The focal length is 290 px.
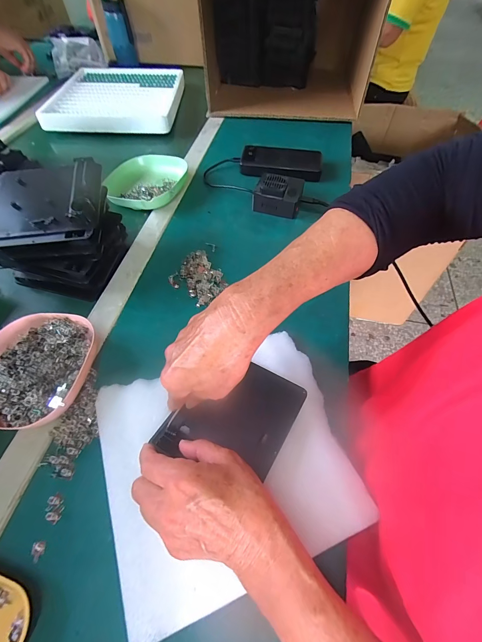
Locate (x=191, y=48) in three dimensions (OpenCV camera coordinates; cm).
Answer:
(-14.1, -78.1, 83.8)

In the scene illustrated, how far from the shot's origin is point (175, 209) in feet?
1.70

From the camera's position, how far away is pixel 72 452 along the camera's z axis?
294 mm

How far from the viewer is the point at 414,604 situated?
0.20 metres

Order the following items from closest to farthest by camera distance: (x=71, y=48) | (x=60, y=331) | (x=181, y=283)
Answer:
(x=60, y=331) < (x=181, y=283) < (x=71, y=48)

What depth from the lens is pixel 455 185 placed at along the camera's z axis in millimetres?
220

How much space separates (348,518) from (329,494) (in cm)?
2.3

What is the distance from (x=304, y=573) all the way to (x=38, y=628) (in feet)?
0.69

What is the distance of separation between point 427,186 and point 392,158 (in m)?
1.20

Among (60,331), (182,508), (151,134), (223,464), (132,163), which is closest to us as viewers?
(182,508)

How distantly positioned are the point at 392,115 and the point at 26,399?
1368 millimetres

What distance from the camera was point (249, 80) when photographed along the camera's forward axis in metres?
0.76

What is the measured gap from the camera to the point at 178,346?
250 mm

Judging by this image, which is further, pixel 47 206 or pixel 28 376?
pixel 47 206

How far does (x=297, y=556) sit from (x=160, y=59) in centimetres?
117.5

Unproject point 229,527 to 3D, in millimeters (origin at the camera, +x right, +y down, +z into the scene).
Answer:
(-8, 147, 207)

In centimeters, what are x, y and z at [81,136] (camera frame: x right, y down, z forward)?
(-35.5, -41.2, 65.2)

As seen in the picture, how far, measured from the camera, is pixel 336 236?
8.95 inches

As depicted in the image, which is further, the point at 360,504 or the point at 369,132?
the point at 369,132

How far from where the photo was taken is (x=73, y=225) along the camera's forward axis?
353 mm

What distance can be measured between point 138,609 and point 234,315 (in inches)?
9.44

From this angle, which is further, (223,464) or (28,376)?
(28,376)

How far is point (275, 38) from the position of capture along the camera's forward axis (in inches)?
26.54
